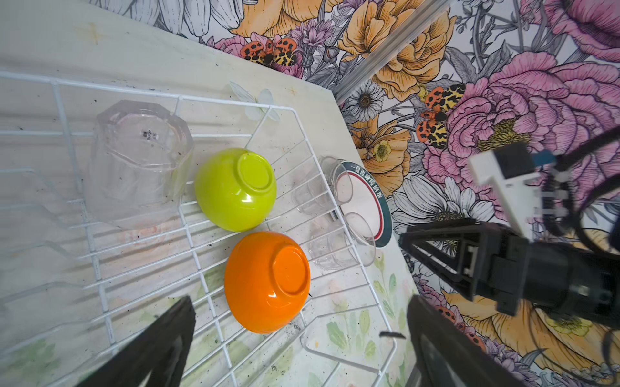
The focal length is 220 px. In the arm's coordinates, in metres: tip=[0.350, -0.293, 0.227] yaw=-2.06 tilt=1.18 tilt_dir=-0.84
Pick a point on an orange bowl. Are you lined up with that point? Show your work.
Orange bowl: pixel (268, 268)
Where the gripper would land if lowered vertically: (171, 331)
Offset right in the image ~ 0.063 m
Offset up in the image ~ 0.055 m
Image right, in the arm's axes = (cos(yaw), sin(yaw)) = (cos(-2.06), sin(-2.06)) = (-0.470, -0.883)
Image up, in the arm's axes = (-sin(yaw), cos(yaw)) = (0.883, -0.470)
Move = offset right * image right + offset up * image up = 0.063 * (-0.470, -0.883) + 0.055 * (0.883, -0.470) = (0.019, -0.081) m
New position = tip + move = (0.350, -0.293) + (0.019, -0.081) = (0.369, -0.374) m
Length of the move = sqrt(0.019**2 + (-0.081)**2) = 0.083 m
Lined up (within 0.02 m)? 0.083 >= 0.02, so no
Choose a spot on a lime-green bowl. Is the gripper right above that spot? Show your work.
Lime-green bowl: pixel (235, 179)
Where the gripper would land if lowered vertically: (171, 331)
Offset right in the image ~ 0.008 m
Offset up in the image ~ 0.140 m
Image right, in the arm's axes = (cos(yaw), sin(yaw)) = (cos(-2.06), sin(-2.06)) = (-0.470, -0.883)
Image up, in the arm's axes = (-sin(yaw), cos(yaw)) = (0.883, -0.470)
Move = offset right * image right + offset up * image up = 0.008 * (-0.470, -0.883) + 0.140 * (0.883, -0.470) = (0.120, -0.073) m
New position = tip + move = (0.350, -0.293) + (0.120, -0.073) = (0.470, -0.366) m
Length of the move = sqrt(0.120**2 + (-0.073)**2) = 0.140 m
Lined up (within 0.02 m)? 0.140 >= 0.02, so no
